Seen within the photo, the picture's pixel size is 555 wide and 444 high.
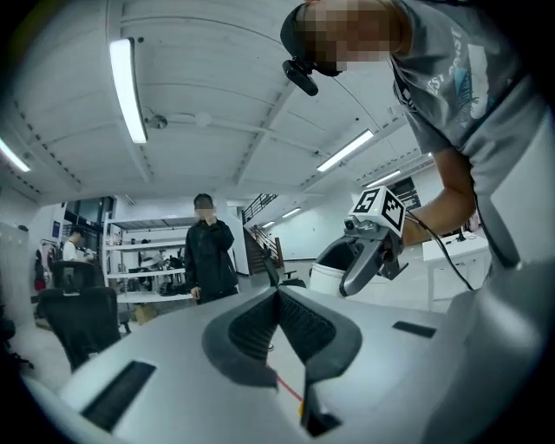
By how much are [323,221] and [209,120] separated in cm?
474.2

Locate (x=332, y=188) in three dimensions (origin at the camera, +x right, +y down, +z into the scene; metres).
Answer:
(2.093, -1.308, 4.648)

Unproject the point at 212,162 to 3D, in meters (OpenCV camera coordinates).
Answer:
(-1.317, -1.242, 2.382)

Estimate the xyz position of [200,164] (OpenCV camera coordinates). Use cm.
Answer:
(-156.7, -120.7, 232.8)

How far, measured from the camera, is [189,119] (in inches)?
49.04

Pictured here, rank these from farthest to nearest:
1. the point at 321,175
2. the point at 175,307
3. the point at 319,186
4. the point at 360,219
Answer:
the point at 319,186
the point at 321,175
the point at 175,307
the point at 360,219

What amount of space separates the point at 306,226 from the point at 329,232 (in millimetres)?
1116

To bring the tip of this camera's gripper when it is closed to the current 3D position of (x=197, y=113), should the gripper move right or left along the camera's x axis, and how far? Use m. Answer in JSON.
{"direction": "left", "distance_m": 1.079}

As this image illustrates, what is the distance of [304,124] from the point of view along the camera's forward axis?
186.4 centimetres

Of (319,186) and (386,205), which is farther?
(319,186)

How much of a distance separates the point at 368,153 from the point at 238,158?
3252mm

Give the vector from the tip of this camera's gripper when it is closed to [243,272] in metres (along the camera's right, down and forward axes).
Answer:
(-1.340, 1.898, 4.749)

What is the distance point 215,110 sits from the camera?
4.379 ft

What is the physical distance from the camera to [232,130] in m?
1.756

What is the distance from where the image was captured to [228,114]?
146.0 cm

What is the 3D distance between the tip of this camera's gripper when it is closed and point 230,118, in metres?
2.216

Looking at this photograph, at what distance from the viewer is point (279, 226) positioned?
6.487 meters

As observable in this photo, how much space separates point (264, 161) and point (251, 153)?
1.848ft

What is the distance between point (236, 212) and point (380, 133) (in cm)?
561.5

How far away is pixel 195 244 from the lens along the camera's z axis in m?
1.124

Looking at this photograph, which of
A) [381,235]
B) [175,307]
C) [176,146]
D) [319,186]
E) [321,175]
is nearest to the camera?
[381,235]

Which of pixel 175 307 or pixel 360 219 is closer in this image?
pixel 360 219

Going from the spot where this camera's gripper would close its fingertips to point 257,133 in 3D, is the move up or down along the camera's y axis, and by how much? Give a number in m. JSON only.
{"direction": "up", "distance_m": 1.557}

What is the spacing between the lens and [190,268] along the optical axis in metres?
1.069

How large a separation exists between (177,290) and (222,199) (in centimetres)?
207.2

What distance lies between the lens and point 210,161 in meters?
2.329

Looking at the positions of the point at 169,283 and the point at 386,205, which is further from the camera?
the point at 169,283
